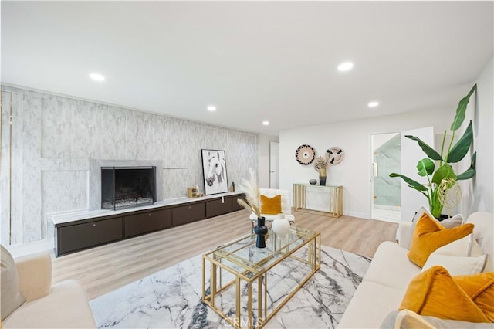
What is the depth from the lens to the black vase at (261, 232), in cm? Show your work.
Edge pixels: (259, 217), (263, 248)
Physical size across the view ≈ 32.9 cm
Size in pixels = √((263 − 259)² + (248 − 217)²) = 31 px
Focal length ≈ 200 px
Depth = focal length × physical size / size in pixels = 200 × 32.9 / 31 = 212.3 cm
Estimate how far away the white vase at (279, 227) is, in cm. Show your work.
Edge pixels: (273, 219), (288, 233)
Physical size across the view ≈ 21.5 cm
Size in pixels = √((288 − 273)² + (233 − 219)²) = 21 px
Depth = focal length × physical size / size in pixels = 200 × 21.5 / 21 = 204.8 cm
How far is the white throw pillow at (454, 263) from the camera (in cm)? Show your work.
Edge pixels: (424, 264), (485, 265)
Physical size across the view ≈ 32.1 cm
Size in pixels = √((485 − 424)² + (265 − 264)²) = 61 px
Depth = focal length × physical size / size in pixels = 200 × 32.1 / 61 = 105.2 cm
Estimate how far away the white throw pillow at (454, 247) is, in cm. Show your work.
Edge pixels: (432, 254), (473, 236)
Physical size across the view ≈ 29.0 cm
Size in pixels = √((473 − 432)² + (254 − 236)²) = 45 px
Depth = focal length × physical size / size in pixels = 200 × 29.0 / 45 = 128.9 cm
